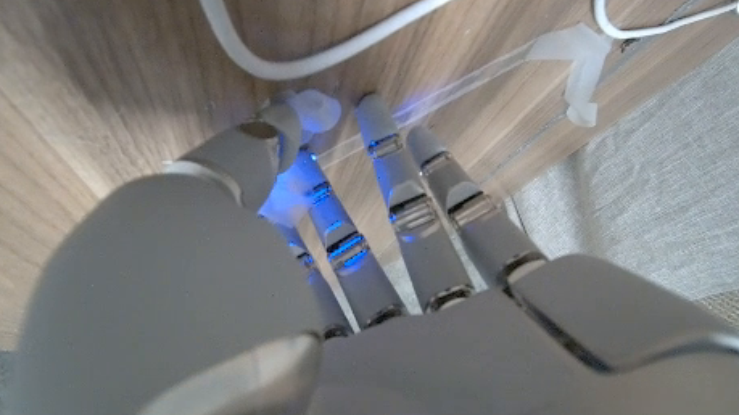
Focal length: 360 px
What's the range from the camera to pixel (693,168)? [centimeters] Round it. Leave out the unit.
Answer:
51
Please tell me the depth of pixel (738,147) as seen from the camera. [centimeters] Round it. Leave out the unit.
Answer:
47
How far is pixel (639,187) from me, looking through this camera? [centimeters] Round it. Leave out the unit.
Answer:
58
Between pixel (377,8) and pixel (697,132), which is further from where the shot was taken?
Answer:
pixel (697,132)
Guess how far pixel (79,24) is from the lens. [centimeters] Round it. Leave out the unit.
Answer:
8
Give the depth of pixel (701,269) relative to the camera. [centimeters] Round it. Leave out the unit.
Answer:
53
Can you estimate how far pixel (693,168) is from pixel (701,269)? [centimeters] Round it. Leave out the unit.
Answer:
13
How far from pixel (738,147) is pixel (697,132)? [centimeters] Round it. Leave out the unit.
Answer:
4
